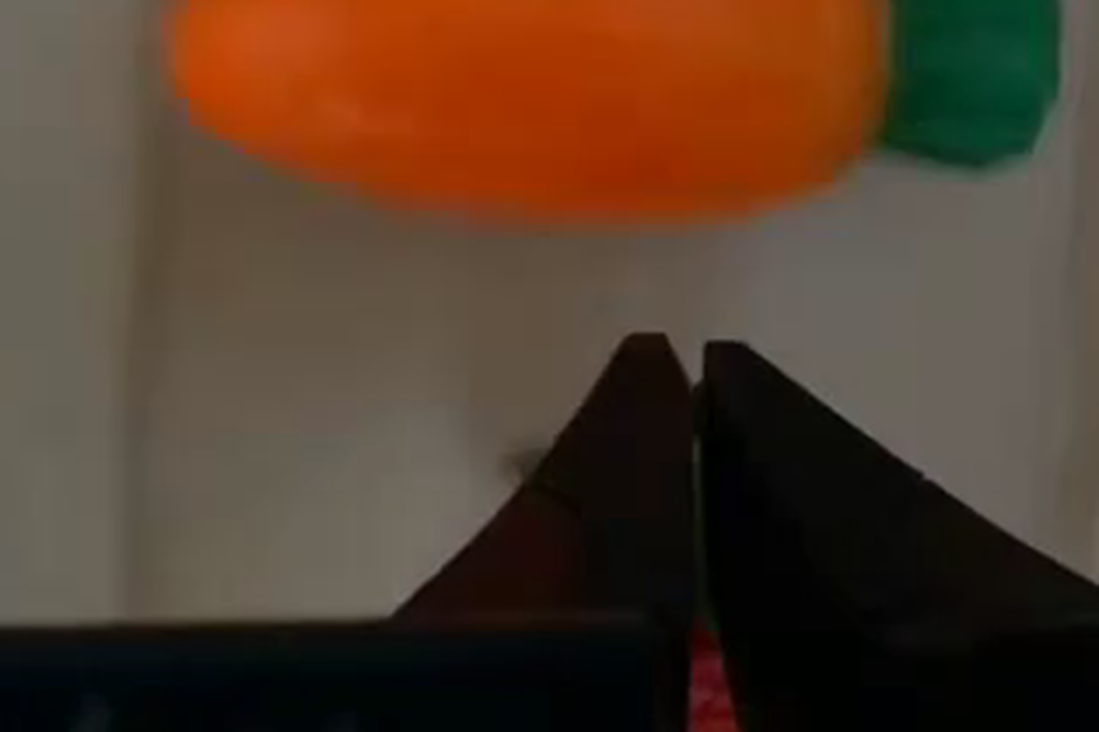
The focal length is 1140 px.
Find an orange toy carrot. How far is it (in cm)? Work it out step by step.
Location: (554, 40)
Endpoints: (173, 40), (1058, 40)
Size in the image = 1058 - 173 = 885 px
True size ≈ 8.8 cm
Distance = focal length × true size / size in the image = 1140 × 8.8 / 885 = 11.3 cm
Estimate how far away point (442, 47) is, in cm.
10.4
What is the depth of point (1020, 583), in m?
0.063
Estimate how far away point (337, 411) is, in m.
0.137
